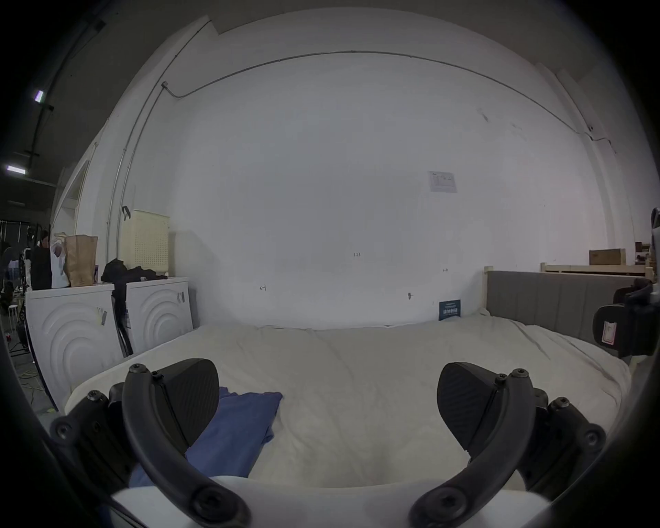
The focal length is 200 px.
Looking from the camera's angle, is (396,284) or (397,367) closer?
(397,367)

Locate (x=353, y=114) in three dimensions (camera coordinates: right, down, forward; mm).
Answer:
(186, -1183, 1238)

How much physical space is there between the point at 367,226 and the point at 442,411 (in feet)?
4.011

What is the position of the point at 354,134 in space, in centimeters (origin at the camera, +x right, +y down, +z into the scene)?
(18.0, -96.4, 123.8)

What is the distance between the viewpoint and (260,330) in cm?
111.4

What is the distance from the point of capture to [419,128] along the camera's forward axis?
119.5cm

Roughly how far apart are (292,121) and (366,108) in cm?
60.9

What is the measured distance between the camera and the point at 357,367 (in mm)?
661

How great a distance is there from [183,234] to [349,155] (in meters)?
1.492

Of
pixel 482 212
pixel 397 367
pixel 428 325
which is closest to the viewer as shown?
pixel 397 367

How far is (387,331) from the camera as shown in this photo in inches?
41.67

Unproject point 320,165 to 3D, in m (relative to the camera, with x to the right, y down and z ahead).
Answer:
(-0.065, -0.698, 1.259)

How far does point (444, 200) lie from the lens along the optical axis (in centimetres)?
118.7

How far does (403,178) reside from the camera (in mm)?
1212

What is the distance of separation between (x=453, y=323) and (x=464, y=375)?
1208 mm

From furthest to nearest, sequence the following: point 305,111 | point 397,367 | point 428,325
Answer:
point 305,111, point 428,325, point 397,367

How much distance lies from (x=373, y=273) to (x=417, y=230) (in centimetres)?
41.2

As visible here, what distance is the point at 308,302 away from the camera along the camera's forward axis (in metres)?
1.255

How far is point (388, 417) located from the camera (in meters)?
0.382

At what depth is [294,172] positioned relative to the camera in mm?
1275

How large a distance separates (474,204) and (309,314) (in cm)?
145.5

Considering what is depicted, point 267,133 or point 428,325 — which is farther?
point 267,133

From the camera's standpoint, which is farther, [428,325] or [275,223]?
[275,223]
